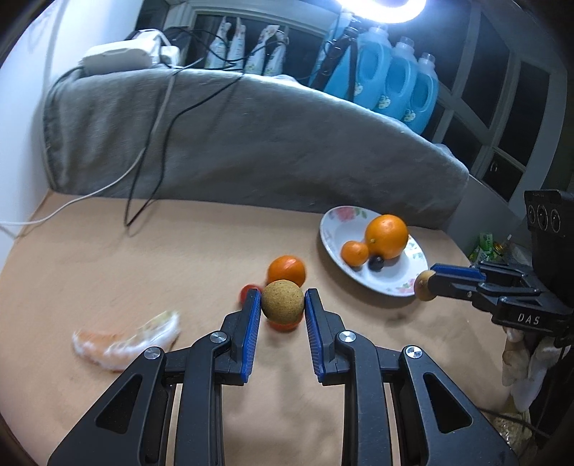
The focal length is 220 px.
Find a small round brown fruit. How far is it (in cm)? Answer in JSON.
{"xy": [282, 300], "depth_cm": 11.2}
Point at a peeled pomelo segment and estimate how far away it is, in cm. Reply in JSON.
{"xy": [126, 341], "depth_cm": 12.8}
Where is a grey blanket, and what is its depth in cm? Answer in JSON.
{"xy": [251, 143], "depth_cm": 27.1}
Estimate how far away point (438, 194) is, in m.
0.384
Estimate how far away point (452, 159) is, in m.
0.345
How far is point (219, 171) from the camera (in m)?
0.289
